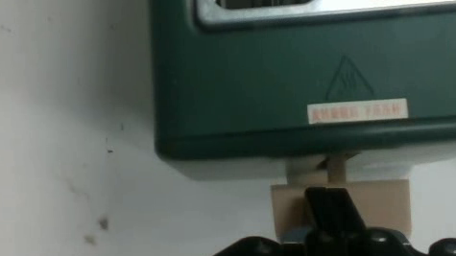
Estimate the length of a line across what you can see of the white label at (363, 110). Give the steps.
Physical size: about 3.1 cm
Opposite edges: (308, 114), (407, 108)
Size in pixels = sqrt((407 - 308)^2 + (114 - 108)^2) = 99 px
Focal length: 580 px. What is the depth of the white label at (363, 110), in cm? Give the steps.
Depth = focal length * physical size / size in pixels = 580 * 3.1 / 99 = 18.2 cm
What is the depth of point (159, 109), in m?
0.191
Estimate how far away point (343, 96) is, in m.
0.187
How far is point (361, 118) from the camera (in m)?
0.186
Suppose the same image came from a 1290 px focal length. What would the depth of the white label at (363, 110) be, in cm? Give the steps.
Depth = focal length * physical size / size in pixels = 1290 * 3.1 / 99 = 40.4 cm
